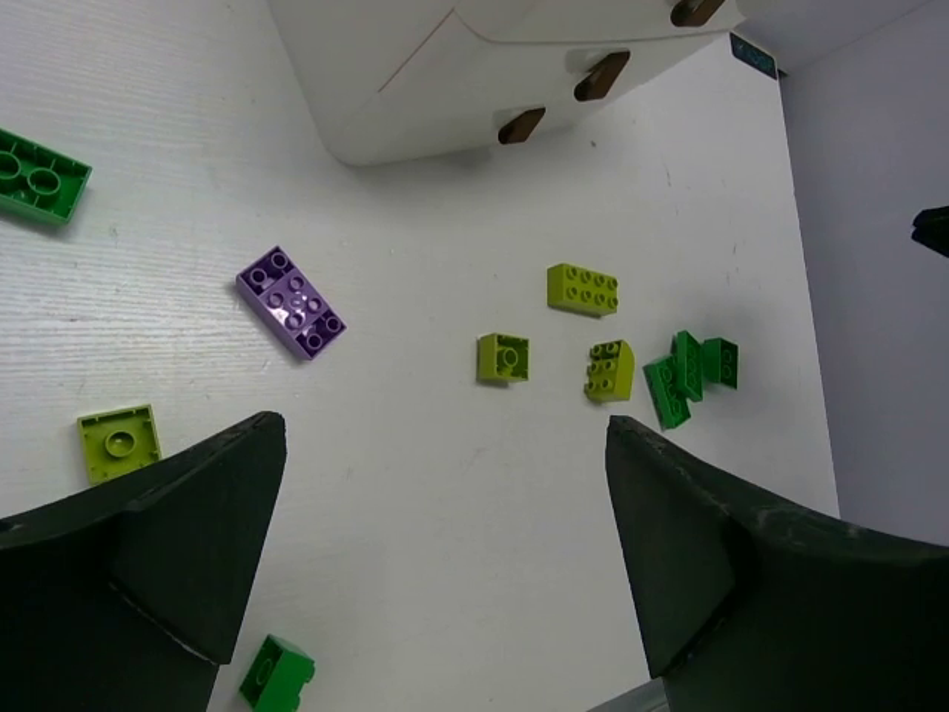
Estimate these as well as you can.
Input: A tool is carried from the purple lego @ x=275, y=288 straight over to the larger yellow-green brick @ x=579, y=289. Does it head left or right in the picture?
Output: Right
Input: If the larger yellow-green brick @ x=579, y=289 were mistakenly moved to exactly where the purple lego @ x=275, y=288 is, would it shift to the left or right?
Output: Left
